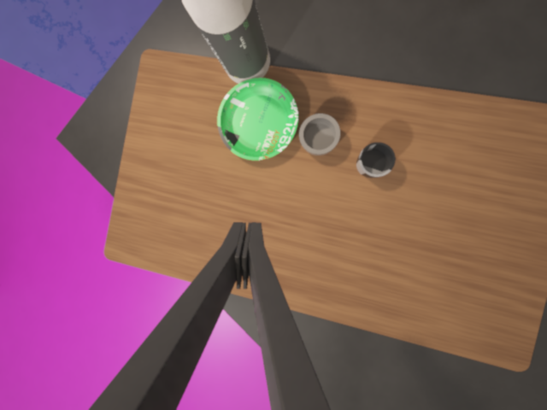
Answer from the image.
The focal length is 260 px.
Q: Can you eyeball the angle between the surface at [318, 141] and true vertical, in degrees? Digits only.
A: 90
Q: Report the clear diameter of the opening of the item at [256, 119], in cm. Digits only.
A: 8.3
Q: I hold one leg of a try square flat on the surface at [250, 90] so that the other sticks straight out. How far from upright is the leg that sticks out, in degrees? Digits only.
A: 38
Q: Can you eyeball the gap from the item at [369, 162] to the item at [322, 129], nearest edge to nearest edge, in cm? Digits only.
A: 2.5
